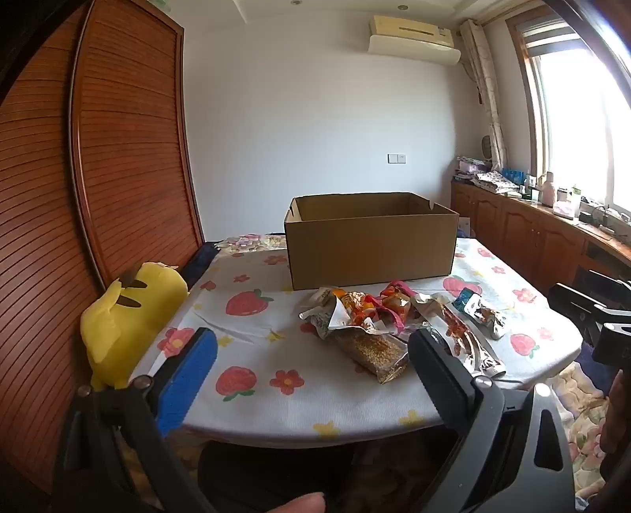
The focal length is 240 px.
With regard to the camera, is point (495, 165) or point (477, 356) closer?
point (477, 356)

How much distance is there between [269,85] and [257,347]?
2.059 m

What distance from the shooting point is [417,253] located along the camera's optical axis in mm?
385

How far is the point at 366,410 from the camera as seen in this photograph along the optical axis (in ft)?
0.644

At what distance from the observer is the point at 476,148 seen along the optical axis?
1.773m

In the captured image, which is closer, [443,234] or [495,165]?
[443,234]

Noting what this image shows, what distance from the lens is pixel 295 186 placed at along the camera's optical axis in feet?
6.530

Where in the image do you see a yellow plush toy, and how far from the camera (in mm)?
(126, 320), 447 mm

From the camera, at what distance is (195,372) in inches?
3.21

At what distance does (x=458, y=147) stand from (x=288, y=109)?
1570 mm

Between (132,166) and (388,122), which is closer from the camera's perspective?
(132,166)

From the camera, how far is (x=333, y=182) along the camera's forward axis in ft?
6.497

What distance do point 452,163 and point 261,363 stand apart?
7.667ft

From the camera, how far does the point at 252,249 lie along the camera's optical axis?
1.207 meters

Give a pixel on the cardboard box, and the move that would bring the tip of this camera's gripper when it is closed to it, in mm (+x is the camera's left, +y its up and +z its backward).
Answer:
[371, 249], offset (-91, 55, -248)

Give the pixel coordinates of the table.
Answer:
(252, 418)

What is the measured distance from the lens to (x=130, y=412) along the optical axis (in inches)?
1.77

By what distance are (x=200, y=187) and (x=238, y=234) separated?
575mm

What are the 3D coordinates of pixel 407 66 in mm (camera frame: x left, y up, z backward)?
(-820, 1706, -1491)

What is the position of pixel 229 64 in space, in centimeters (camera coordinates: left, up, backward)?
(72.4, 168.9, -147.4)
